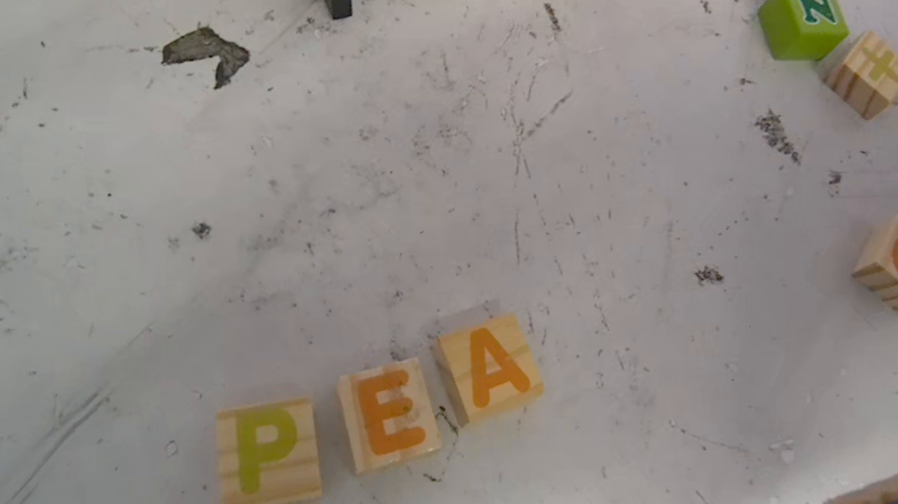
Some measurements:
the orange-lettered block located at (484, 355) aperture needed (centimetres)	3.2
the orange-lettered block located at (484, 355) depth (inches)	9.2
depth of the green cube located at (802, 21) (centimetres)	31.7
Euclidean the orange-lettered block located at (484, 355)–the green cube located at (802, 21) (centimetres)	22.4
